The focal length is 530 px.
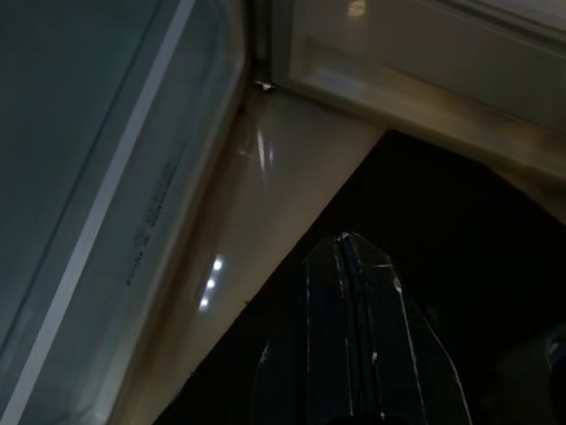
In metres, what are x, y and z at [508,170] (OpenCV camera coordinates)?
(0.290, -0.054, 0.658)

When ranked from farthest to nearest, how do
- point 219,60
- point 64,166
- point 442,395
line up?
point 219,60 > point 64,166 > point 442,395

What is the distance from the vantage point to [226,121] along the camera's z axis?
0.608 meters

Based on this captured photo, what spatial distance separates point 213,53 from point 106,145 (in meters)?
0.212

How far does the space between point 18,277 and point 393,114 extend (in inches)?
16.94

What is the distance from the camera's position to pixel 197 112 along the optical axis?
550 millimetres

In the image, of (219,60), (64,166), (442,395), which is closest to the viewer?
(442,395)

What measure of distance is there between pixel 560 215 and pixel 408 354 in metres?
0.690

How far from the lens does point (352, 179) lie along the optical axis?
0.663m

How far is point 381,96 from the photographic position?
605 millimetres

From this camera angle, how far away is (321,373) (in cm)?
7.2

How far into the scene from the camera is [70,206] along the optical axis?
382 millimetres

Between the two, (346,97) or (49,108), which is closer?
(49,108)

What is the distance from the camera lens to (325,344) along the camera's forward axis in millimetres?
76

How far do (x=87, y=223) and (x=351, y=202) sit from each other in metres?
0.372

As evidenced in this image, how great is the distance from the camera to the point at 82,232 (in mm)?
365

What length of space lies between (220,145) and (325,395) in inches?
22.42

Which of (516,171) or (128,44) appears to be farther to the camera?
(516,171)

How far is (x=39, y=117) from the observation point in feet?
1.306

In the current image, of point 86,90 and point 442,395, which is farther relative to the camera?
point 86,90

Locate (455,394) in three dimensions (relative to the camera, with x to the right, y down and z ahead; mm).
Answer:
(23, 24, 69)

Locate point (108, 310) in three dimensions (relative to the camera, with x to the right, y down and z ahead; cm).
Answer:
(-15.6, 8.7, 48.3)

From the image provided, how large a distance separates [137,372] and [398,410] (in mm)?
588
